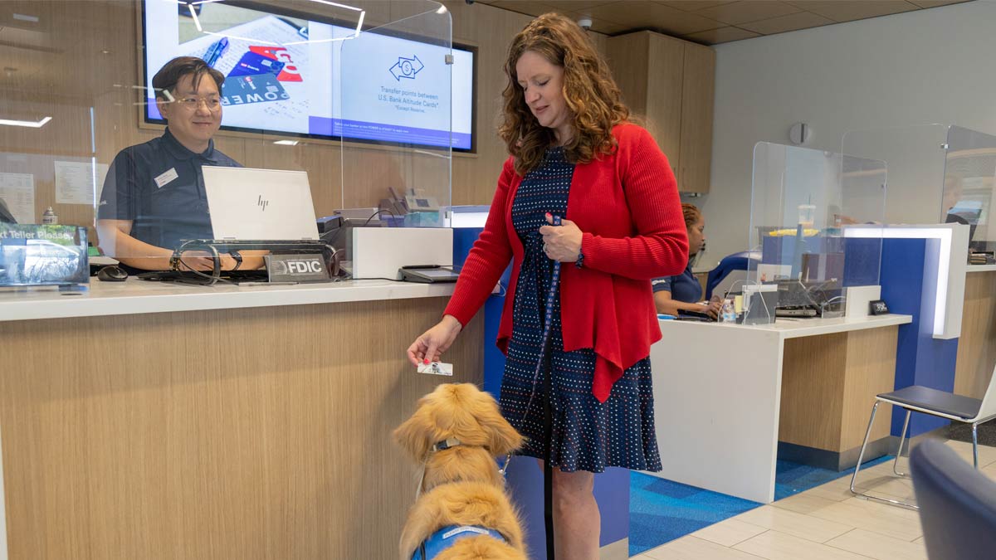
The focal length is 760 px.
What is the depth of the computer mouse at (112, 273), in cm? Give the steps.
Opposite edges: (96, 274), (128, 274)
Actual size: about 8.1 cm
Apparent size = 128 - 96 = 32 px
Distance = focal length * actual size / apparent size = 760 * 8.1 / 32 = 192.4 cm
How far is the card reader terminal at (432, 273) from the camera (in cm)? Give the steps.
Opposite edges: (398, 274), (458, 274)
Actual size: about 16.4 cm
Apparent size = 458 - 398 = 60 px
Distance = focal length * actual size / apparent size = 760 * 16.4 / 60 = 207.7 cm
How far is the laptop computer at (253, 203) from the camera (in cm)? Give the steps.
Opposite edges: (207, 203), (313, 203)
Actual size: about 29.1 cm
Apparent size = 313 - 207 = 106 px
Distance = focal length * actual size / apparent size = 760 * 29.1 / 106 = 208.6 cm
